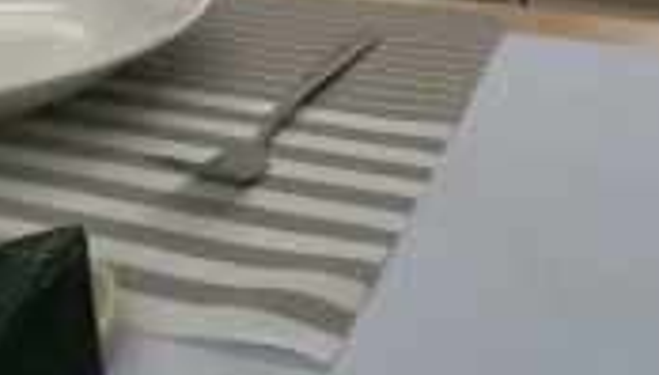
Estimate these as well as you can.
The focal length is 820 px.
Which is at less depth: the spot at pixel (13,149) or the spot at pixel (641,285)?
The spot at pixel (641,285).
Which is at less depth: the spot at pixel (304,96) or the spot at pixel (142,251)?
The spot at pixel (142,251).
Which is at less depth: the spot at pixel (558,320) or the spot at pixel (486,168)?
The spot at pixel (558,320).
